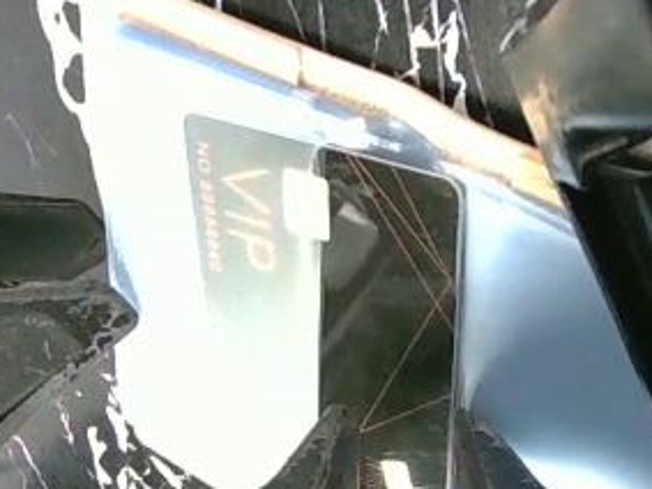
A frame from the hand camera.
Query: Where along the depth axis is the spot at pixel (x=388, y=44), counting from the camera?
Result: around 13.9cm
Query: is there a black VIP credit card here
(Y/N)
Result: Y
